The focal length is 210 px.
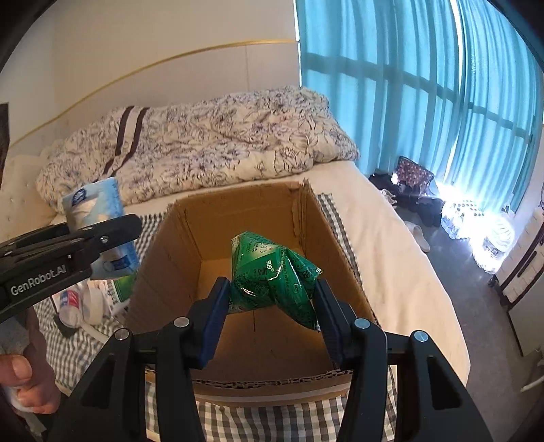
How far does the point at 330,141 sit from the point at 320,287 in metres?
0.633

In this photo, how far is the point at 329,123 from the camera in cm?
68.0

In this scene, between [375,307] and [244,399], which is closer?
[244,399]

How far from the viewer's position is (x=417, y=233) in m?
1.249

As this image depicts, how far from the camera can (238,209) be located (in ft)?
1.128

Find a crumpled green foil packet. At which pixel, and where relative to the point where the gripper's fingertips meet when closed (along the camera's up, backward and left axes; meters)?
(272,275), offset (0.010, 0.013, 0.001)

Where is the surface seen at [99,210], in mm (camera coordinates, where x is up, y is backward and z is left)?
(12, -107, 118)

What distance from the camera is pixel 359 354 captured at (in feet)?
0.211

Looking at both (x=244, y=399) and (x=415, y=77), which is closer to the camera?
(x=244, y=399)

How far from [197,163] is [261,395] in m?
0.668

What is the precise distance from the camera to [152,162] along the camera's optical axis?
75.2 cm

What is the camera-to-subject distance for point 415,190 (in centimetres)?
145.5

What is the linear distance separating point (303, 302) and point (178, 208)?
0.925 feet

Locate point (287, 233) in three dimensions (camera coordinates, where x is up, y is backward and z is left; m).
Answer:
(-0.009, -0.389, -0.029)

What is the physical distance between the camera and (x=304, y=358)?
25.4cm

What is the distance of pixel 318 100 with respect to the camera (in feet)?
2.672

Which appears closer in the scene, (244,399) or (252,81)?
(244,399)

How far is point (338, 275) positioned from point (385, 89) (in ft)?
5.536
